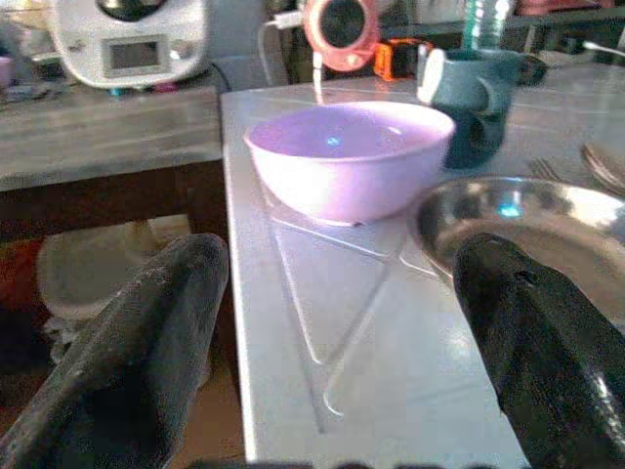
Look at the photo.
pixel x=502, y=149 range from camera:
0.396 metres
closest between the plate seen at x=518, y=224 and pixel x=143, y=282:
pixel x=143, y=282
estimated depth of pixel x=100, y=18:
0.738 metres
